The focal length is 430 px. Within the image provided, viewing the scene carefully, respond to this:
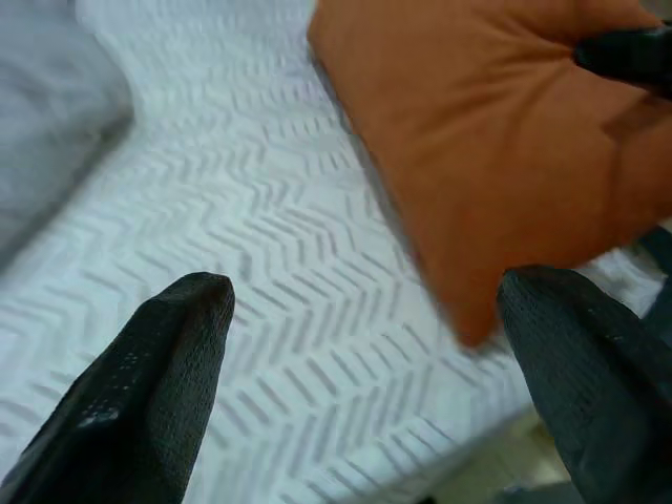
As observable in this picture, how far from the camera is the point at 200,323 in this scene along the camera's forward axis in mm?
80

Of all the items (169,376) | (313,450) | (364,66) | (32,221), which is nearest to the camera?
(169,376)

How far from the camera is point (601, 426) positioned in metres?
0.066

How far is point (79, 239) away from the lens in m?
0.350

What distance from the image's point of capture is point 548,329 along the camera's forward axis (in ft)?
0.265

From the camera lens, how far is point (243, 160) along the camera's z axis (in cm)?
43.9

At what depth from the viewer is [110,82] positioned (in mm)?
459

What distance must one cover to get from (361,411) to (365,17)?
0.402m

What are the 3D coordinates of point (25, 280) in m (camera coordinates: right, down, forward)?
(-0.237, 0.021, 0.318)

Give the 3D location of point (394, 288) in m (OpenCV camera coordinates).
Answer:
(0.046, 0.030, 0.360)

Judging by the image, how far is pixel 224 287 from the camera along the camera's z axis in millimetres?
99

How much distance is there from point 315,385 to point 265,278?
0.097m

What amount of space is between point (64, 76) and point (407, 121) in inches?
14.46

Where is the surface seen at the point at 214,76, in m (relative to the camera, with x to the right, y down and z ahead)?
(-0.158, -0.223, 0.534)

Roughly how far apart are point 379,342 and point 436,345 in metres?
0.046

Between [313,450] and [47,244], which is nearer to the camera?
[313,450]

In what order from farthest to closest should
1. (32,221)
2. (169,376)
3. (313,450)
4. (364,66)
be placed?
(364,66) > (32,221) > (313,450) > (169,376)

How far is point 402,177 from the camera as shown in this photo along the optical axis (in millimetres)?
382

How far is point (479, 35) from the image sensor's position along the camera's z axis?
0.357 metres

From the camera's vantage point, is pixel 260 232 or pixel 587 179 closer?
pixel 587 179

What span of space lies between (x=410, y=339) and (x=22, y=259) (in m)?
0.310

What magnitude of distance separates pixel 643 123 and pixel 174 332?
1.055 ft

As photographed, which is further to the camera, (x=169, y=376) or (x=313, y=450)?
(x=313, y=450)
